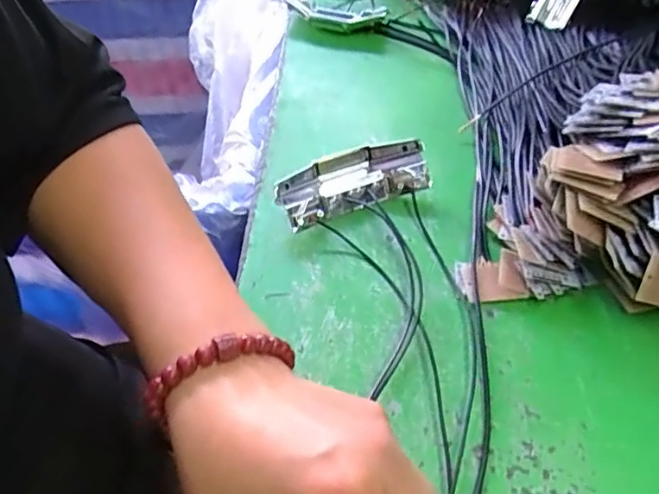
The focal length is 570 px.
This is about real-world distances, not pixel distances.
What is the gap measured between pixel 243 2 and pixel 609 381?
1.926 feet

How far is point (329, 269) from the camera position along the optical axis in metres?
0.337

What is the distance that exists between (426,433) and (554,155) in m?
0.177

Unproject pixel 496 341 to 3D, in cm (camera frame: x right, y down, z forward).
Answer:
(8.7, 4.9, 29.9)

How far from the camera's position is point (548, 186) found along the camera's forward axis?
315 mm

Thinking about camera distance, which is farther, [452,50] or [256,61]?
[256,61]

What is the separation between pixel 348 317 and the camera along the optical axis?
31.2cm

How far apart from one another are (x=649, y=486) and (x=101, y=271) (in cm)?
25.7

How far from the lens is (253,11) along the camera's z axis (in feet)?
2.173

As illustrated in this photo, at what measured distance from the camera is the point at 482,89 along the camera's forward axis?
1.532 feet

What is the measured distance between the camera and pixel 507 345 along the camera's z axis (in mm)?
296

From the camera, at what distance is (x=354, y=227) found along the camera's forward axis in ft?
1.181

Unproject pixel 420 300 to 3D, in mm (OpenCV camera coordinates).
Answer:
(50, 30, 320)

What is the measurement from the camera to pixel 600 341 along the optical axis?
29.7 cm

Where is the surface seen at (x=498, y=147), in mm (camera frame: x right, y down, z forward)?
(118, -69, 400)

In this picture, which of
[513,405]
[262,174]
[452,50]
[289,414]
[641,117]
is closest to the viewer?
[289,414]

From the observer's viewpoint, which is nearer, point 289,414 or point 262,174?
point 289,414

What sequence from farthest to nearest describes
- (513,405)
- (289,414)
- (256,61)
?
1. (256,61)
2. (513,405)
3. (289,414)

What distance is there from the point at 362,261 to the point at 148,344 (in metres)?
0.145

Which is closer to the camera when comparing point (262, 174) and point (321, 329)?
point (321, 329)

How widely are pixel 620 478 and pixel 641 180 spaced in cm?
14.6

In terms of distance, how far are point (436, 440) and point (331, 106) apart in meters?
0.273

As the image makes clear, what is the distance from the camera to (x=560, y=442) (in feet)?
0.848
